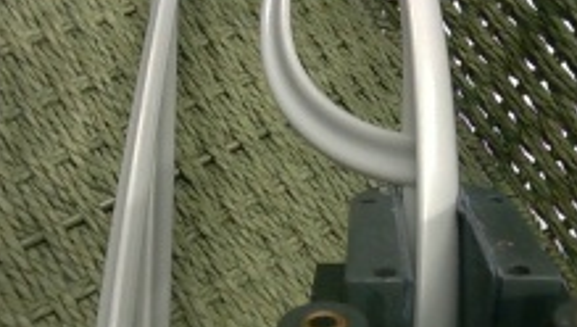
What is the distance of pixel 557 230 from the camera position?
220mm

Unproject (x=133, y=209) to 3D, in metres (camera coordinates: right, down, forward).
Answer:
(-0.052, 0.016, 0.207)

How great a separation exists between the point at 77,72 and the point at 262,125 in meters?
0.071

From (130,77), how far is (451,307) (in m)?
0.181

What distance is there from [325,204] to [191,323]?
0.217 feet

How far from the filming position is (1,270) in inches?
7.85

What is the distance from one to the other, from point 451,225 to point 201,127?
0.517 feet

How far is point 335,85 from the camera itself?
0.248 meters

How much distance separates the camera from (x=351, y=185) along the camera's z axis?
231mm

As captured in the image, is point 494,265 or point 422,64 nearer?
point 494,265

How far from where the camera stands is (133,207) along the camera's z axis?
0.679ft

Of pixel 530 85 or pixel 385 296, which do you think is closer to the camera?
pixel 385 296

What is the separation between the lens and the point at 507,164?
23.3cm

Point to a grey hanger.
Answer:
(420, 114)

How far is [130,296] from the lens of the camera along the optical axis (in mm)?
196

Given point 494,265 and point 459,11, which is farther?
point 459,11

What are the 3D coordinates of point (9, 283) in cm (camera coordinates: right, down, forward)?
(-8.9, 3.9, 19.8)

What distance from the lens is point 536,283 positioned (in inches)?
2.68
